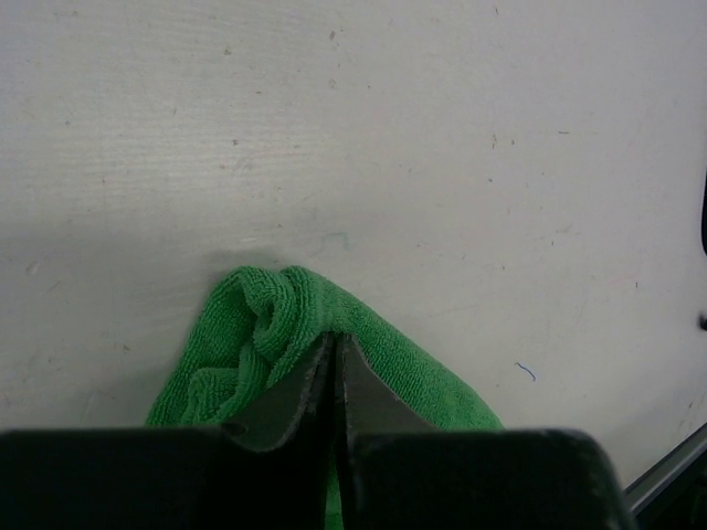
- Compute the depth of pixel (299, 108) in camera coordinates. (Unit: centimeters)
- 16.5cm
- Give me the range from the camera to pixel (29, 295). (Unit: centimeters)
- 12.5cm
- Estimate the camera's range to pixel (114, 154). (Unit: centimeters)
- 13.3cm
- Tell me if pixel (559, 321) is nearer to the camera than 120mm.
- no
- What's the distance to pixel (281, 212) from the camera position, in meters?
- 0.165m
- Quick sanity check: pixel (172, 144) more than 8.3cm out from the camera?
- yes
